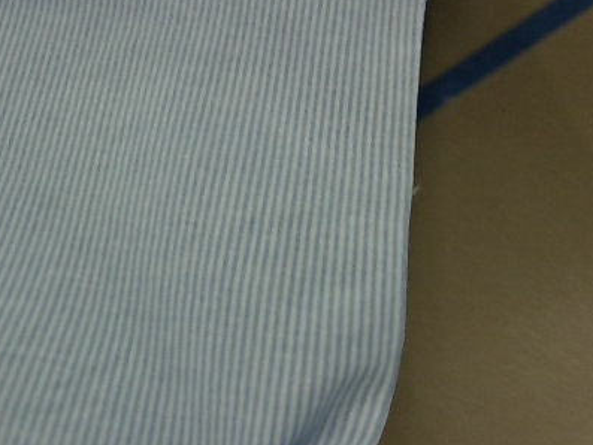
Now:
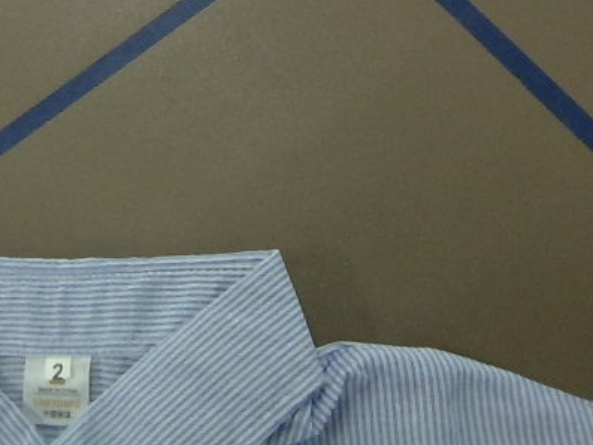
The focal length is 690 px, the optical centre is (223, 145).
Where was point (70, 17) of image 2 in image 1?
out of view
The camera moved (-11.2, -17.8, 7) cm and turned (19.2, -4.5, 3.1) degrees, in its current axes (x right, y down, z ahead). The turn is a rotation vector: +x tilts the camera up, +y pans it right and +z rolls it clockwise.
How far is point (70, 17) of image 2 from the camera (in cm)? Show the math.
Match in image 1: out of view, so can't triangulate
Estimated depth ≈ 30.7 cm
